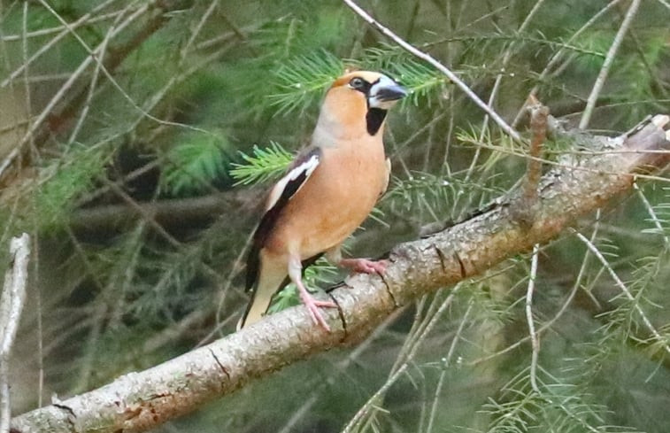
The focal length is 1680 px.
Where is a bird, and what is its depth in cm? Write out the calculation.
Location: (324, 195)
Endpoints: (241, 328), (381, 73)
Size in the image = √((381 - 241)² + (328 - 73)²) = 291 px
True size ≈ 16.5 cm
Depth = focal length × true size / size in the image = 1680 × 16.5 / 291 = 95.3 cm
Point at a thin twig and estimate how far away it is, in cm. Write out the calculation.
Location: (529, 318)
Endpoints: (533, 247), (535, 390)
Size in the image = √((535 - 533)² + (390 - 247)²) = 143 px
True size ≈ 7.5 cm
Depth = focal length × true size / size in the image = 1680 × 7.5 / 143 = 88.1 cm
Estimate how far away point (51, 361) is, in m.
1.230
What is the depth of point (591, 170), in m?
0.829
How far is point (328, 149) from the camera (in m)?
0.952
